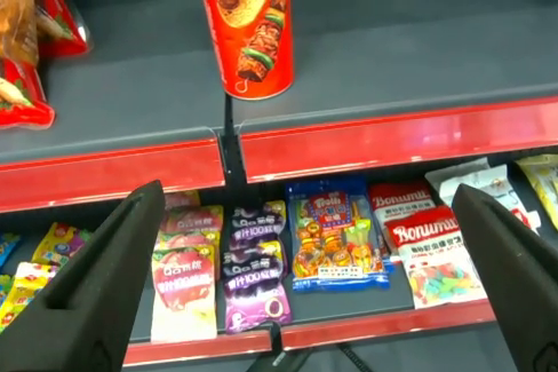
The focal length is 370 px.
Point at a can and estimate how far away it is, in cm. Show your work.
Position in the image: (249, 22)
Edge pixels: (215, 50), (291, 47)
Apparent size = √((291 - 215)² + (50 - 47)²) = 76 px
True size ≈ 6.2 cm
Distance = focal length · true size / apparent size = 370 · 6.2 / 76 = 30.2 cm
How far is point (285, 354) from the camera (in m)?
0.942
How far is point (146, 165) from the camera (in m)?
0.304
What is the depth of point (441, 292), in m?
0.628
